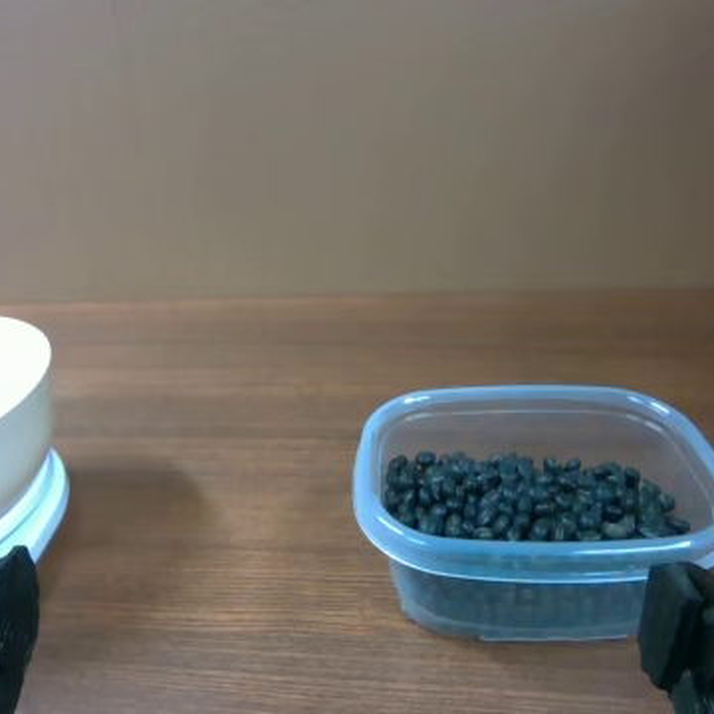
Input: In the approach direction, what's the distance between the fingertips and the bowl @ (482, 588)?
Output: Roughly 12.8 cm ahead of the tips.
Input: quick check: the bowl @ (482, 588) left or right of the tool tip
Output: Right for the bowl @ (482, 588).
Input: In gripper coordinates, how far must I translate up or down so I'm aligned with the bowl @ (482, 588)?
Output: Move the gripper 12.4 cm down.
